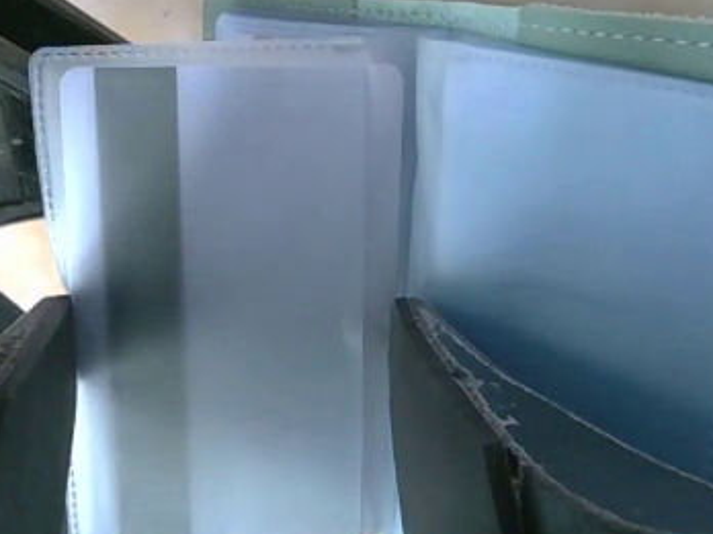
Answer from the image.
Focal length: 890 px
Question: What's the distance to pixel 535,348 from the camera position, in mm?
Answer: Its depth is about 132 millimetres.

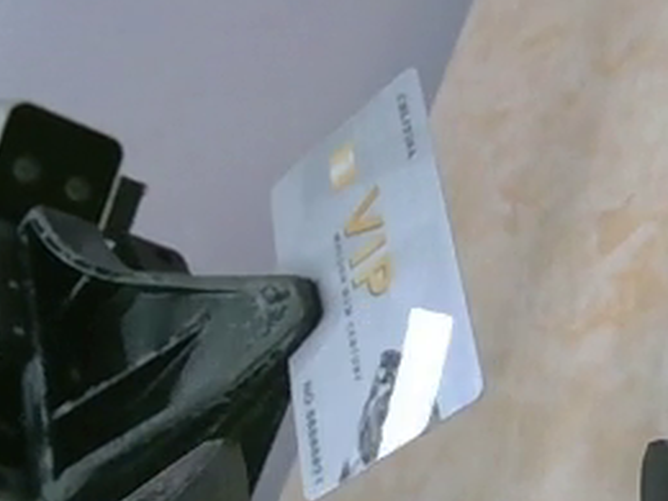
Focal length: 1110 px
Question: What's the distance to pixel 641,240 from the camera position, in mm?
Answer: Its depth is about 477 millimetres.

